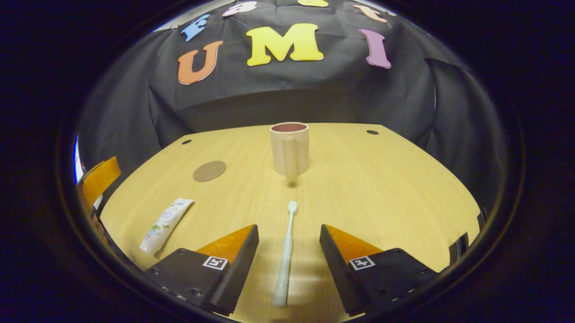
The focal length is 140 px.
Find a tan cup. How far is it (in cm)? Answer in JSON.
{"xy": [288, 133], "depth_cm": 21.9}
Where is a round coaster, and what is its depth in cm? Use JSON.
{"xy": [212, 168], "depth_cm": 31.1}
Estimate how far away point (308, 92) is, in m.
0.536
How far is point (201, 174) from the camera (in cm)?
29.2
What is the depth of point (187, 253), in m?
0.064
